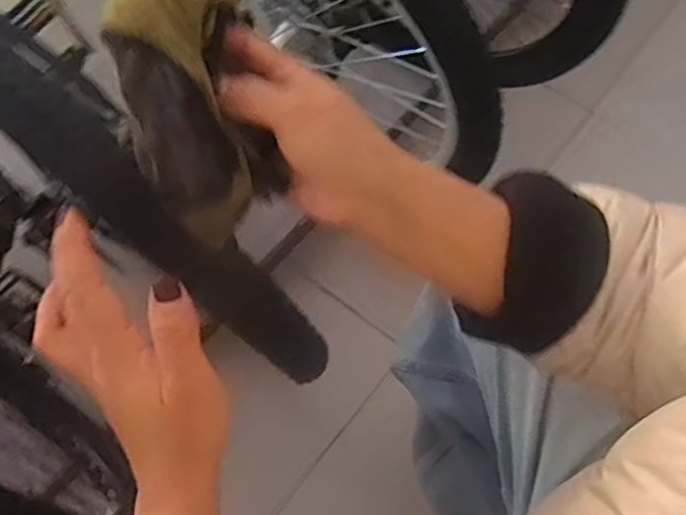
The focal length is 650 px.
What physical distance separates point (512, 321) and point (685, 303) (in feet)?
0.540

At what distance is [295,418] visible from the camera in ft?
2.992

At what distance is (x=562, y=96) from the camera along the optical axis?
1.222 metres

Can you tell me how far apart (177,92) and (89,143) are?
119 millimetres

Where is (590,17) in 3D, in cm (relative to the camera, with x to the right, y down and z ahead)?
(33.4, -32.5, 86.7)

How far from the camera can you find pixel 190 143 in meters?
0.343

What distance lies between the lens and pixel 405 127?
0.802m

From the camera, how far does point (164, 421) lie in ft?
1.030

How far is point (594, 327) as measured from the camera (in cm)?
38.8

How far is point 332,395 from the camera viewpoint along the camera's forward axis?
91.5 centimetres

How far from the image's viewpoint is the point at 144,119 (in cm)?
34.2

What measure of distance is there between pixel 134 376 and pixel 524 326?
0.301 meters

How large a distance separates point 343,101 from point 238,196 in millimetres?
79

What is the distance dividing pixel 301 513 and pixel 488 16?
768 mm

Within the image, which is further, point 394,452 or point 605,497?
point 394,452

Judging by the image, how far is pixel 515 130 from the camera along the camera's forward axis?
131.3cm

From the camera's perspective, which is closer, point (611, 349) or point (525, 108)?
point (611, 349)

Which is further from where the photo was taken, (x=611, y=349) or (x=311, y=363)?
(x=311, y=363)

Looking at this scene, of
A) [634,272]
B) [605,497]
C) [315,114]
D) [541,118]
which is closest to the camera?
[605,497]

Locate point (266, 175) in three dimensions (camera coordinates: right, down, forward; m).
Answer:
(-0.044, -0.048, 0.371)

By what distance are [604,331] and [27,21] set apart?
37.41 inches

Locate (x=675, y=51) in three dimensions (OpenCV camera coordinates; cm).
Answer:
(87.9, -54.6, 170.1)

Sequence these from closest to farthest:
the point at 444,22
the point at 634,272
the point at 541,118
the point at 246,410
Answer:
the point at 634,272 → the point at 444,22 → the point at 246,410 → the point at 541,118
